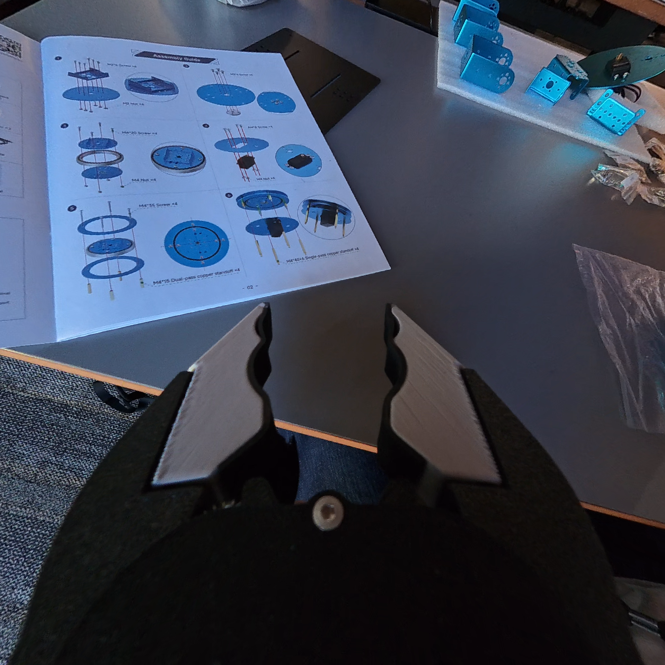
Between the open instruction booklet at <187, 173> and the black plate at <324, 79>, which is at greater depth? the black plate
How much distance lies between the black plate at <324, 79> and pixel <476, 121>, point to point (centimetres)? About 18.6cm, straight-line.
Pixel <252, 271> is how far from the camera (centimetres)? Roughly 18.9cm from the viewpoint.
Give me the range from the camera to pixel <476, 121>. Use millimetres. About 335mm.
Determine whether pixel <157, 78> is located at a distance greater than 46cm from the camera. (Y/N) N
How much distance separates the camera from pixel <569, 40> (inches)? 36.3in from the camera.
